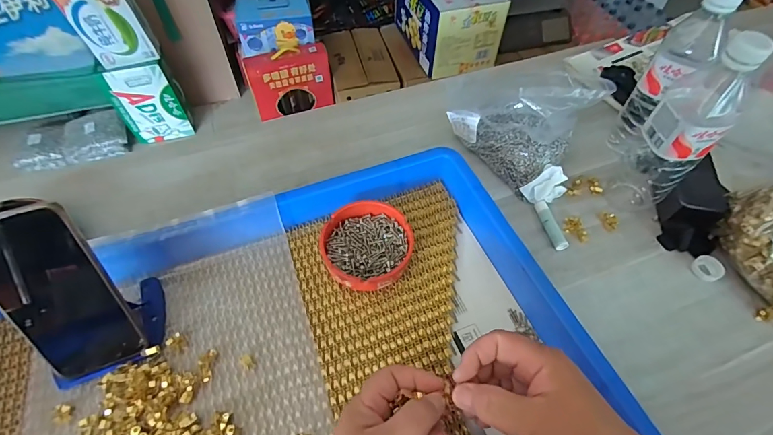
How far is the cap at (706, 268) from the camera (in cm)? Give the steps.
Endpoints: (690, 269), (725, 269)
Actual size: about 4.1 cm
Size in pixels = 725 - 690 = 35 px
Focal length: about 390 px
Distance = focal length * actual size / size in pixels = 390 * 4.1 / 35 = 45.7 cm
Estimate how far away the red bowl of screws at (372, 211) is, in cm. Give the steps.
Endpoints: (318, 245), (414, 245)
Actual size: about 10.7 cm
Size in pixels = 414 - 318 = 96 px
Distance = focal length * actual size / size in pixels = 390 * 10.7 / 96 = 43.5 cm
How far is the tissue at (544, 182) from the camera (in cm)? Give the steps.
Endpoints: (526, 200), (563, 170)
Actual size: about 6.1 cm
Size in pixels = sqrt((563 - 526)^2 + (200 - 170)^2) = 48 px
Distance = focal length * actual size / size in pixels = 390 * 6.1 / 48 = 49.6 cm
